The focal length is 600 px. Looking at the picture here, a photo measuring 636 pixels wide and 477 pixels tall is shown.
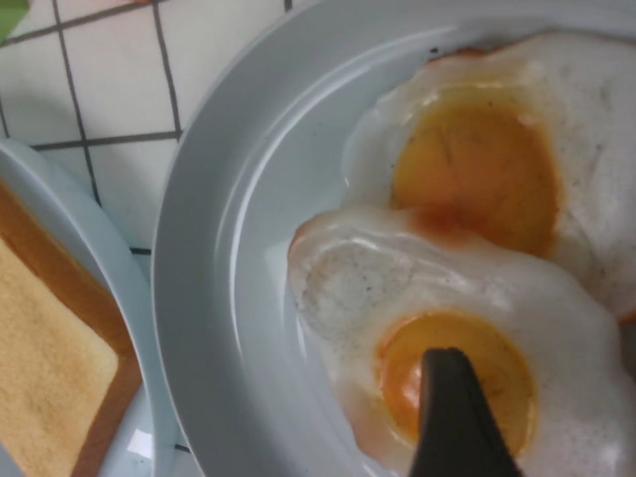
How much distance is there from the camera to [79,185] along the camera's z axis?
0.228 meters

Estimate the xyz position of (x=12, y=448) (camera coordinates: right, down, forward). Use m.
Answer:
(-0.143, 0.098, 0.279)

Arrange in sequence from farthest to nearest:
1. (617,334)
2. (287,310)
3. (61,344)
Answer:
(61,344) → (287,310) → (617,334)

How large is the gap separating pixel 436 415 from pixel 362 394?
0.189 ft

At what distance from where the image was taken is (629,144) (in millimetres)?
117

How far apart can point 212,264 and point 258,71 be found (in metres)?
0.067

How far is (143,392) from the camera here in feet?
0.783

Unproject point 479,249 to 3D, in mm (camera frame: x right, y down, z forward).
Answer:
(32, 2, 119)

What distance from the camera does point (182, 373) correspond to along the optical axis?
7.86 inches

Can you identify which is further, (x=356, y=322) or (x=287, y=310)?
(x=287, y=310)

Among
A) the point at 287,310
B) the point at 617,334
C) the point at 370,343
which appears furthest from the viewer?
the point at 287,310

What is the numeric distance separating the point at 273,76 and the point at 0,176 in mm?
156

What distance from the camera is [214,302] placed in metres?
0.198

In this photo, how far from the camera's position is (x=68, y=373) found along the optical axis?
233 mm

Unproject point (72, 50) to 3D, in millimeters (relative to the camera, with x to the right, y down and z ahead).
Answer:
(-88, -67, 216)

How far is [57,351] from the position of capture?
9.15 inches

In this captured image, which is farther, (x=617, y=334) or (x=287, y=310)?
(x=287, y=310)

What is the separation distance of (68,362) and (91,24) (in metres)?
0.125

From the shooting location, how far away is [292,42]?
5.89 inches

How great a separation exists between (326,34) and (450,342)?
79 mm

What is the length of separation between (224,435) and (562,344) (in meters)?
0.129

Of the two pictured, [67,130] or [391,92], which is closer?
[391,92]

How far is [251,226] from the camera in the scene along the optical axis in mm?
185
